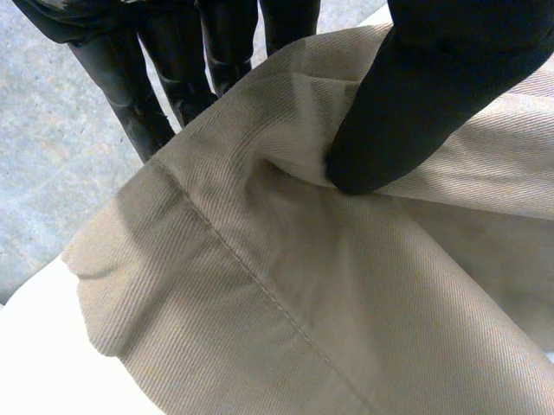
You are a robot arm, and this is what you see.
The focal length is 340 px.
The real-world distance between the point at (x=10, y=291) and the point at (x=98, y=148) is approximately 316 millimetres.
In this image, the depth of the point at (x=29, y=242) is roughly 622 millimetres.
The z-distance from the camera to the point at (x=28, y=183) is 590 millimetres.
